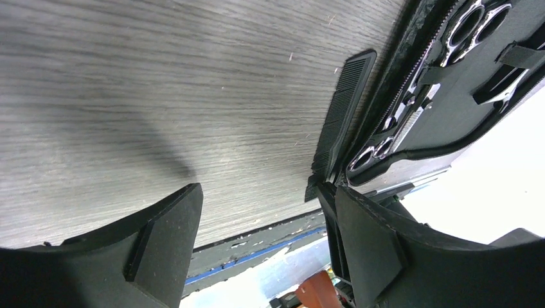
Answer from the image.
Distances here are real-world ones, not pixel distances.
Between pixel (490, 99) and pixel (501, 161), the distance is 18 inches.
Pixel (490, 99) has a depth from the camera of 9 inches.
The image puts pixel (501, 161) at a depth of 23 inches.
Pixel (172, 76) lies at roughly 4 inches from the camera.
